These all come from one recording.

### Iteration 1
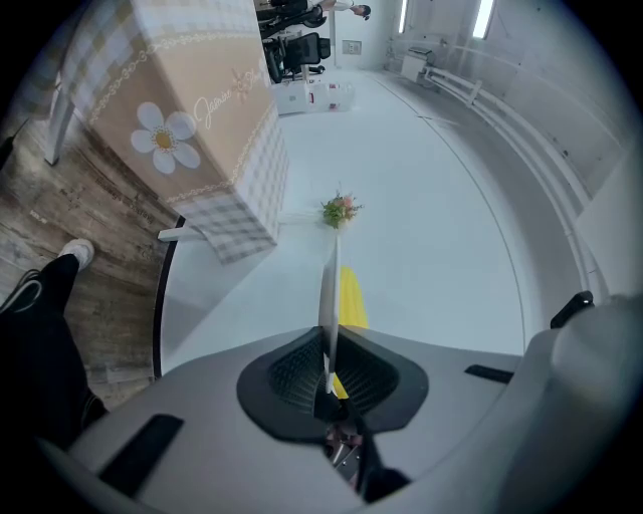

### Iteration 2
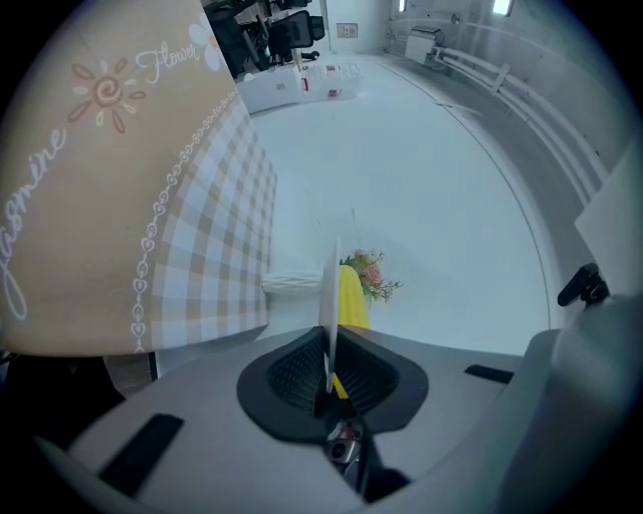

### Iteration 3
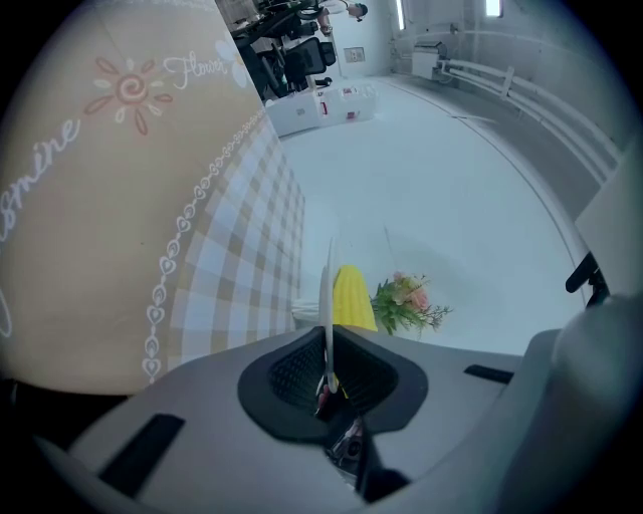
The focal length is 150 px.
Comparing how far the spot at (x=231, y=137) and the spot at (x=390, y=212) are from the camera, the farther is the spot at (x=390, y=212).
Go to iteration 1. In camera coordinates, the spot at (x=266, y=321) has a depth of 22 inches.
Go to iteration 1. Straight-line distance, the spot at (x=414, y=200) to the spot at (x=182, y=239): 54 inches.
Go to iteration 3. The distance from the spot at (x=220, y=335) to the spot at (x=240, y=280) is 4 inches.
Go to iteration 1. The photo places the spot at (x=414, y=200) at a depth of 31 inches.
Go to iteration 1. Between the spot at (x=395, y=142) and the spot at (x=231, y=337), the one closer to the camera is the spot at (x=231, y=337).
